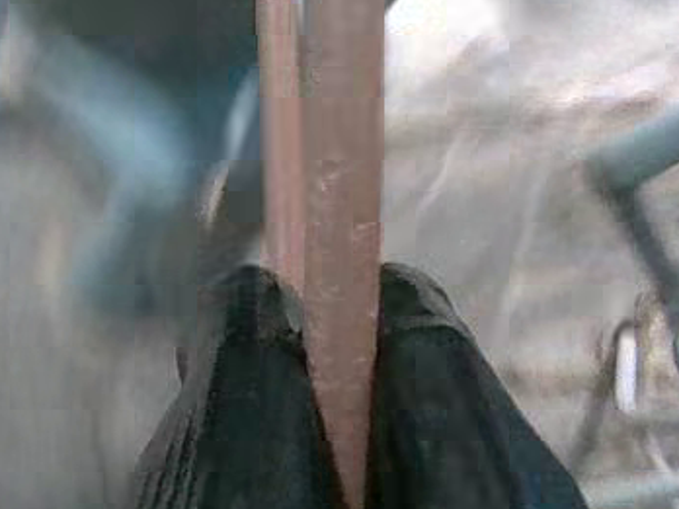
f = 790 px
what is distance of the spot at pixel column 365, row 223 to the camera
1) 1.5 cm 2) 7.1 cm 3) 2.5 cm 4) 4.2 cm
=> 2
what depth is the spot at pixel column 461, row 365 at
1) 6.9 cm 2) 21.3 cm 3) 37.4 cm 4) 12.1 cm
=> 1
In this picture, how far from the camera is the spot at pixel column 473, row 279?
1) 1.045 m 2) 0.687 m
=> 1
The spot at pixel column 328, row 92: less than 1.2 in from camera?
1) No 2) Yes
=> 1
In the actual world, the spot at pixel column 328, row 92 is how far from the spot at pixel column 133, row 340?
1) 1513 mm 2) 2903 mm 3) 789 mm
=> 3
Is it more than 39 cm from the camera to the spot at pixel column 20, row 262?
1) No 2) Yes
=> 2
